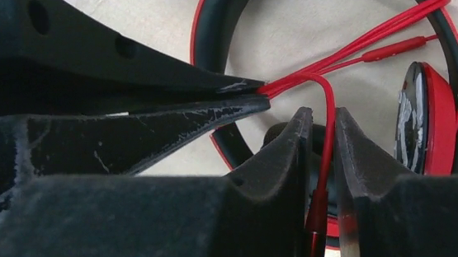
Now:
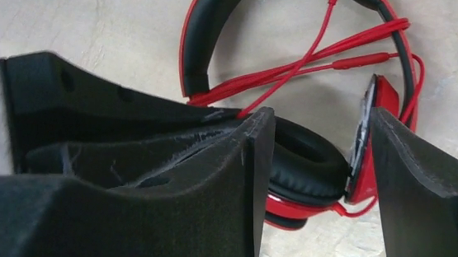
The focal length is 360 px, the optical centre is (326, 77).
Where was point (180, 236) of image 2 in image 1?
on the gripper
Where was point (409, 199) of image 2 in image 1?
on the gripper
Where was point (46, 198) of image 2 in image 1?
on the gripper
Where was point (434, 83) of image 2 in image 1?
out of view
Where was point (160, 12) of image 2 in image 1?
out of view
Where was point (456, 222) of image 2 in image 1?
on the gripper
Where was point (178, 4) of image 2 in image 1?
out of view
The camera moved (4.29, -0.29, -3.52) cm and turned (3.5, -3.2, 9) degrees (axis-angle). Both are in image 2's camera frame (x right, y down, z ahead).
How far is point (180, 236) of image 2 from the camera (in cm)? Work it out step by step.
Match in image 1: it moves with the camera, so can't triangulate
Depth ~ 5.6 cm
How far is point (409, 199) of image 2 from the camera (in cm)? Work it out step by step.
Match in image 1: it moves with the camera, so can't triangulate
Depth ~ 7.8 cm
